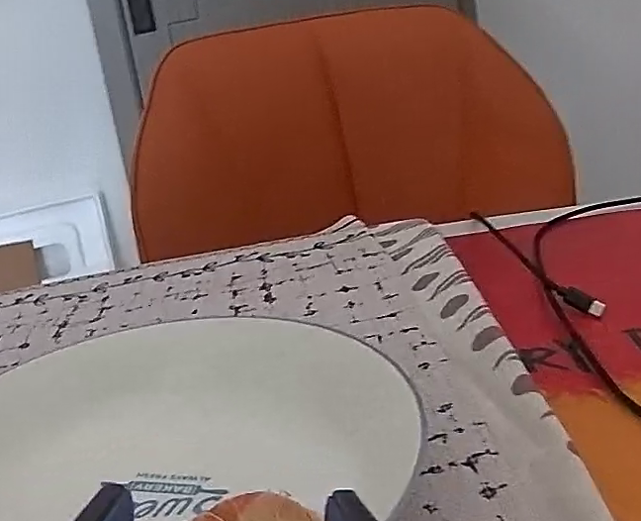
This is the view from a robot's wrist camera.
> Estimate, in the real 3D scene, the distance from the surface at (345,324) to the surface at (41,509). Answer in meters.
0.192 m
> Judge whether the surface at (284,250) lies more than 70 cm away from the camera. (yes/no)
no
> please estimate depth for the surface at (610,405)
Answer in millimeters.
305 mm
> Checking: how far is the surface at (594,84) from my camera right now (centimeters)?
122.3 cm
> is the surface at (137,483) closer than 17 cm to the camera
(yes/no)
no
